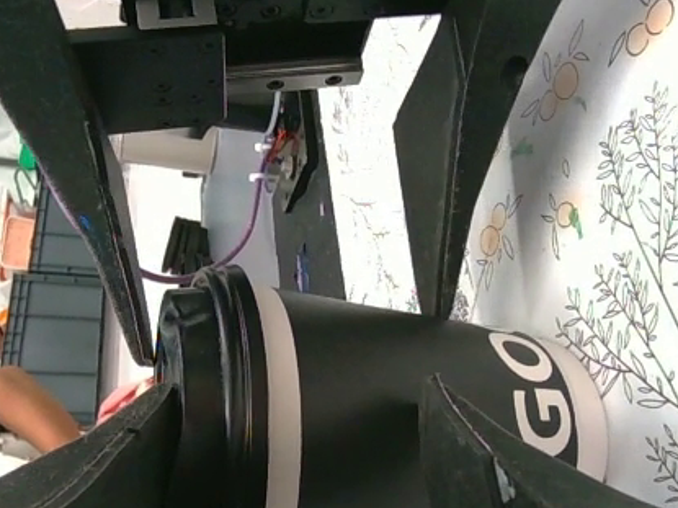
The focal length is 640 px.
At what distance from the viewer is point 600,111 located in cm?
19.6

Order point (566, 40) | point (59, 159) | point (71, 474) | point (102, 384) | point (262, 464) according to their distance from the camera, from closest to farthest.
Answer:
point (71, 474) < point (262, 464) < point (59, 159) < point (566, 40) < point (102, 384)

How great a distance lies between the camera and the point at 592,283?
0.623ft

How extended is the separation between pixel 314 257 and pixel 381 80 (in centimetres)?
13.9

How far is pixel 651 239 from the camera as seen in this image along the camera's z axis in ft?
0.564

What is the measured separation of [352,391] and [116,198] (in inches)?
3.19

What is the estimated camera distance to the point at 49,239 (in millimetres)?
2998

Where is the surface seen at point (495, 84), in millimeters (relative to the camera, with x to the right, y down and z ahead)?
(40, -44, 173)

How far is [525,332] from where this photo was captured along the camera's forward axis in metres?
0.216

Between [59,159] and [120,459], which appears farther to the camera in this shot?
[59,159]

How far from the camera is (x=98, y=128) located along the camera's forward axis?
16.3 centimetres

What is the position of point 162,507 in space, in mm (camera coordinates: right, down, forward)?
(-34, 49, 119)

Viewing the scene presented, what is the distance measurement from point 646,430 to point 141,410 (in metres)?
0.127

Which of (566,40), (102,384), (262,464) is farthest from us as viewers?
(102,384)

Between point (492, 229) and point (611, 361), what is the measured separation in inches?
3.03

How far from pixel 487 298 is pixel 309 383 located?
119 millimetres

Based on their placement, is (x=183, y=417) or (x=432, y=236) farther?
(x=432, y=236)

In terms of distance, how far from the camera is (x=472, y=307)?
0.817 feet

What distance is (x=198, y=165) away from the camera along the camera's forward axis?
0.978 metres

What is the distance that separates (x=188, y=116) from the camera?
0.210m

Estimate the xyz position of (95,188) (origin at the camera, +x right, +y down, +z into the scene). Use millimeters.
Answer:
(-61, -16, 161)

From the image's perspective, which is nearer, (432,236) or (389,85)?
(432,236)
